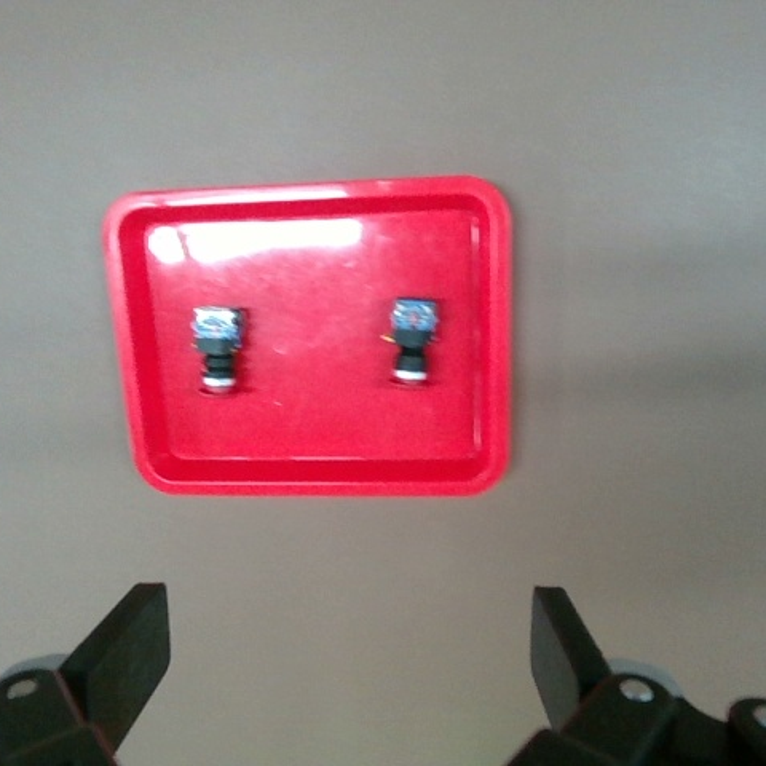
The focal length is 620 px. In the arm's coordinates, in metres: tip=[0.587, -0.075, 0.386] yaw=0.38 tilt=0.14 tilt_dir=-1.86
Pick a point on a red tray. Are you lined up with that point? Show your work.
Red tray: pixel (315, 259)
Spot straight below the gripper: (413, 380)
Gap right in the image ≈ -0.084 m
Gap up in the image ≈ 0.100 m
Image right, in the arm's axes = (cos(yaw), sin(yaw)) = (cos(0.38), sin(0.38)) = (0.929, 0.371)
Image up, in the arm's axes = (-sin(yaw), cos(yaw)) = (-0.371, 0.929)
Move = gap right · image right + gap up · image up = -0.084 · (0.929, 0.371) + 0.100 · (-0.371, 0.929) = (-0.115, 0.062) m
New position = tip + move = (0.587, -0.075) + (-0.115, 0.062) = (0.472, -0.013) m
Distance to move = √((-0.115)² + 0.062²) = 0.131 m
Lined up (within 0.02 m)? 0.131 ≥ 0.02, so no
